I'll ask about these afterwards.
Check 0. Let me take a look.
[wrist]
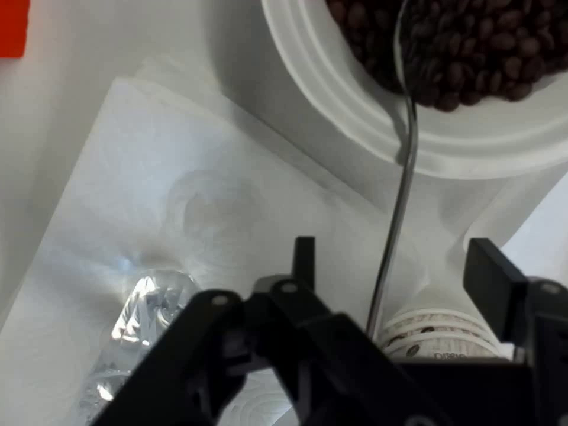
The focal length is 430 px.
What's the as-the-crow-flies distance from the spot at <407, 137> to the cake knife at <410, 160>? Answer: 1 centimeter
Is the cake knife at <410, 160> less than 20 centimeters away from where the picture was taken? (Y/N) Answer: Y
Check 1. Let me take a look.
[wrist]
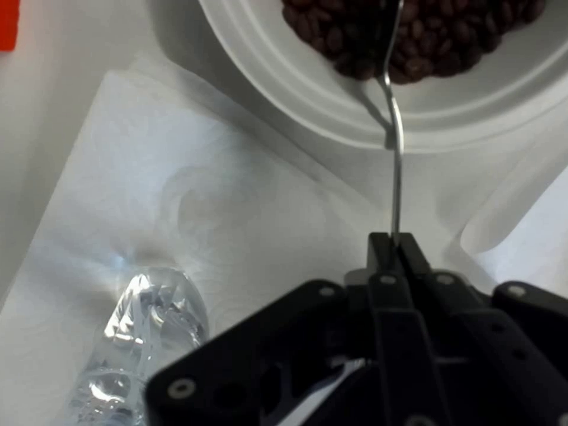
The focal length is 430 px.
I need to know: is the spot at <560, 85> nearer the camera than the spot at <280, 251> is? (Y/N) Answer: Y
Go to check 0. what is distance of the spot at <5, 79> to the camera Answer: 23 centimeters
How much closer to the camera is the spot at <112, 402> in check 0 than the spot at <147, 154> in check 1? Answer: 14 centimeters
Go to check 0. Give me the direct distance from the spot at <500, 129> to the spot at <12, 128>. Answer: 24 centimeters
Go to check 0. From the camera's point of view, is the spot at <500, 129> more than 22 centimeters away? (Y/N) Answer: N
